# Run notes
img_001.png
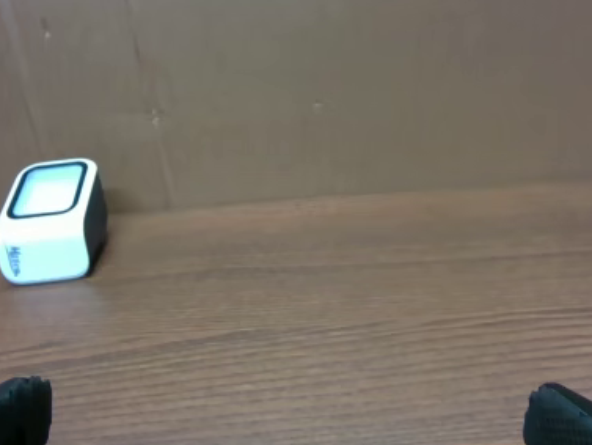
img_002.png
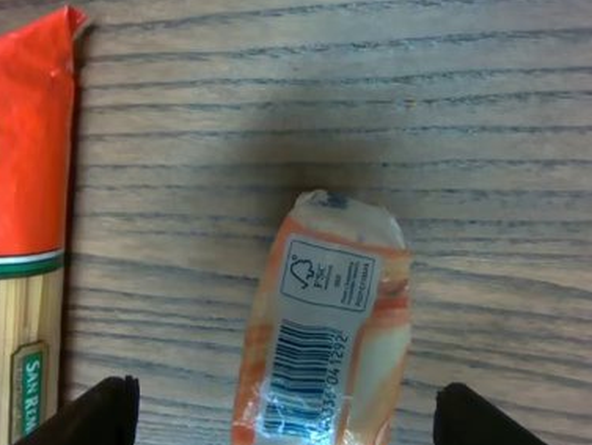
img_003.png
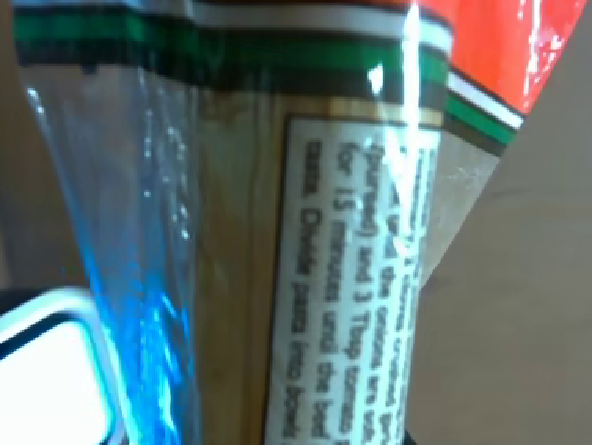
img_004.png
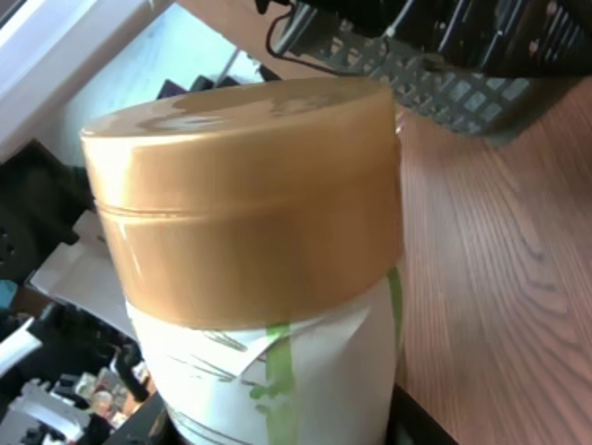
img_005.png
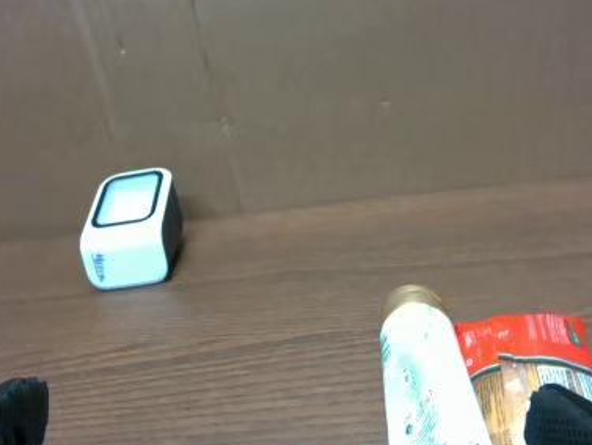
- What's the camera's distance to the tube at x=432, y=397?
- It's 273mm away.
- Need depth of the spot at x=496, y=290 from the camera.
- Roughly 421mm.
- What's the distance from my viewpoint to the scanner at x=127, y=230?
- The camera is 513mm from the scanner at x=127, y=230.
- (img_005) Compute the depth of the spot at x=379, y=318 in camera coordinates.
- Somewhere near 414mm.
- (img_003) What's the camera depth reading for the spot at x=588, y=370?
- 251mm or so.
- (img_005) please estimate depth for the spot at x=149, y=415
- 359mm.
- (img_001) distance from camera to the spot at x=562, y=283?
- Roughly 434mm from the viewpoint.
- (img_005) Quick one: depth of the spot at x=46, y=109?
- Approximately 638mm.
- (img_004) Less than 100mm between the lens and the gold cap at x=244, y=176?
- yes
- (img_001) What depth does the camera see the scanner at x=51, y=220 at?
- It's about 490mm away.
